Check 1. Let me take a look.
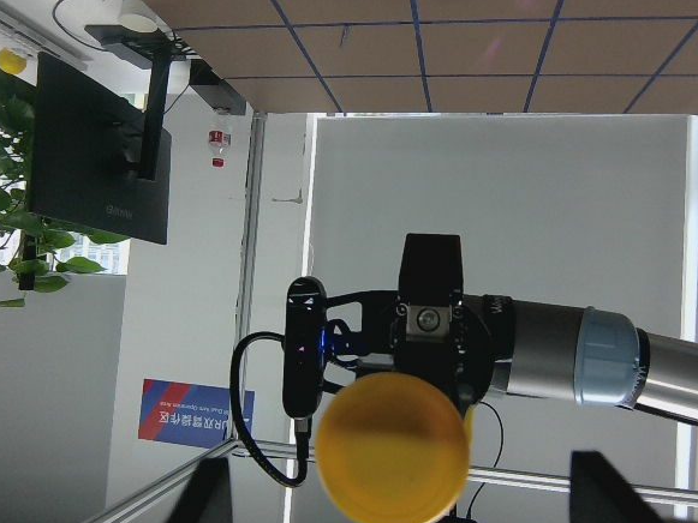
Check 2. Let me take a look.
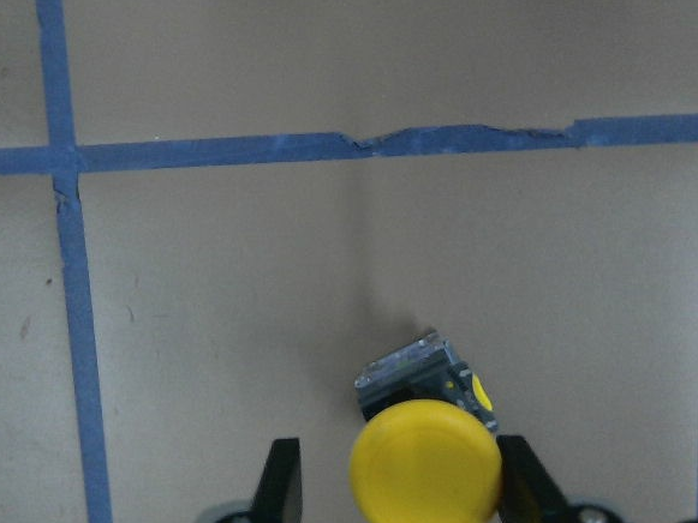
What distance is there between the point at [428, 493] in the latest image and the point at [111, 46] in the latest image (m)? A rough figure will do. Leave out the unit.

0.2

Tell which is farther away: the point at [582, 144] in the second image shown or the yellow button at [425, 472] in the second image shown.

point at [582, 144] in the second image shown

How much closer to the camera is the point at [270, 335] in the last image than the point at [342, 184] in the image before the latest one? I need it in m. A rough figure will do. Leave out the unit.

2.4

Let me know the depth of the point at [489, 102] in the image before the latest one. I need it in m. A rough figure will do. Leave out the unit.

1.4

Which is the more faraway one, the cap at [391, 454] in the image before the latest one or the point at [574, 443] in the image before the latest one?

point at [574, 443] in the image before the latest one

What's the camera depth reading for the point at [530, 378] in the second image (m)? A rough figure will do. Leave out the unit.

0.2

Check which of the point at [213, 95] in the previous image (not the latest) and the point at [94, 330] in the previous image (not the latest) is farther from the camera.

point at [94, 330] in the previous image (not the latest)

